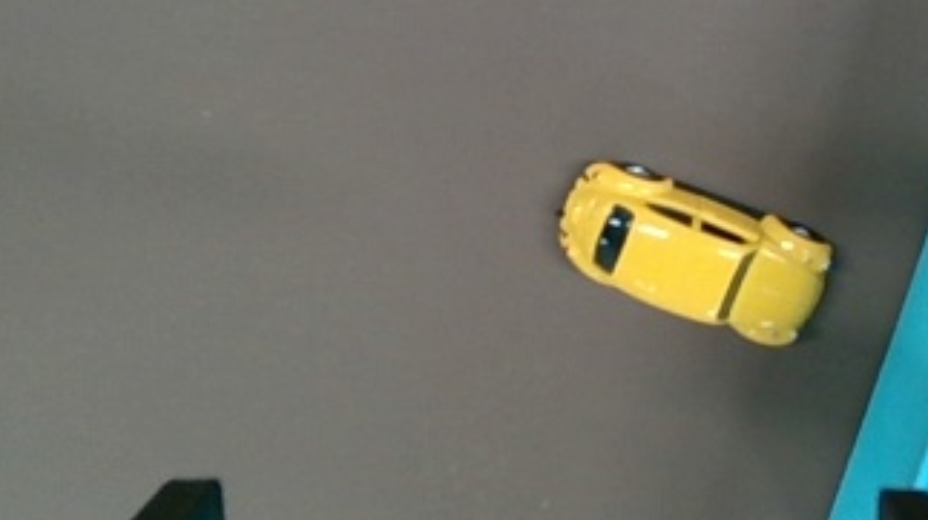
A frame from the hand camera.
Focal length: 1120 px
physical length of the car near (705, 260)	10.3 centimetres
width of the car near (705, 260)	4.7 centimetres
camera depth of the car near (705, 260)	41.3 centimetres
